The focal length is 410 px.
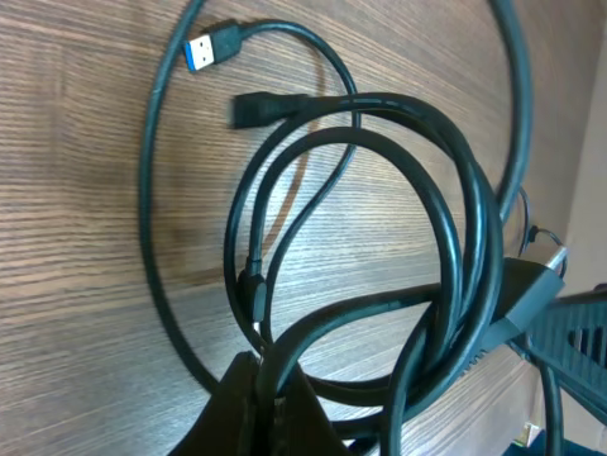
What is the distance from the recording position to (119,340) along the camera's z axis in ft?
0.569

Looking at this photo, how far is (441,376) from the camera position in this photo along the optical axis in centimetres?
11.1

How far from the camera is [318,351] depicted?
28.4 centimetres

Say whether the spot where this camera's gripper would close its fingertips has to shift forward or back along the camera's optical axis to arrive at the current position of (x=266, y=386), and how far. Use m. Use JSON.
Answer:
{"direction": "back", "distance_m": 0.020}

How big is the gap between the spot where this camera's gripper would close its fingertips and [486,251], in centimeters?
7.0

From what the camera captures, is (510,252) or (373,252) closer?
(373,252)

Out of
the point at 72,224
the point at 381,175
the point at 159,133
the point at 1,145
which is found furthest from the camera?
the point at 381,175

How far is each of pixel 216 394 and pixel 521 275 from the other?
133 mm

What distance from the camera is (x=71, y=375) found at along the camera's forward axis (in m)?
0.160

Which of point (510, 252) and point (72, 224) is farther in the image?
point (510, 252)

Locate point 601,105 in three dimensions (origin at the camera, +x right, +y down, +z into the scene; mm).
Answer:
(533, -219, 780)

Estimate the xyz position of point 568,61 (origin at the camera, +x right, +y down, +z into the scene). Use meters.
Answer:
(0.386, -0.244, 0.632)

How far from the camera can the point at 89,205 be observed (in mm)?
155

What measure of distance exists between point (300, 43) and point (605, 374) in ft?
0.665

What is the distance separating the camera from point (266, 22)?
0.204 metres

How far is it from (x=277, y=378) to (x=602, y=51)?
948 millimetres

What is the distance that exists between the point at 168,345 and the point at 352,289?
0.149m

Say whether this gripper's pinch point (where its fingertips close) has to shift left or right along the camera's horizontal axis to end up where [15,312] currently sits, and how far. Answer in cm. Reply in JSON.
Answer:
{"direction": "left", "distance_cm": 9.6}

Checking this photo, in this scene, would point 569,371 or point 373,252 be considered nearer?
point 569,371

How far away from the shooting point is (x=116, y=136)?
16.0cm

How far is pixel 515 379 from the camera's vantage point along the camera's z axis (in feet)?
2.319

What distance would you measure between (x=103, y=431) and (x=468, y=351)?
157 mm

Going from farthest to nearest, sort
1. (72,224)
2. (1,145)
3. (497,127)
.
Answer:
(497,127) → (72,224) → (1,145)

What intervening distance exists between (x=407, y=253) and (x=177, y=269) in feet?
0.733

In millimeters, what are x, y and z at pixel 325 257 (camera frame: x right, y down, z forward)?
(14, 20, 274)

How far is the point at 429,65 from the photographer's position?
0.335m

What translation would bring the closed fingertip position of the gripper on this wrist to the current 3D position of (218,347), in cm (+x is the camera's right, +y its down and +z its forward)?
(-3.6, 3.0, 12.1)
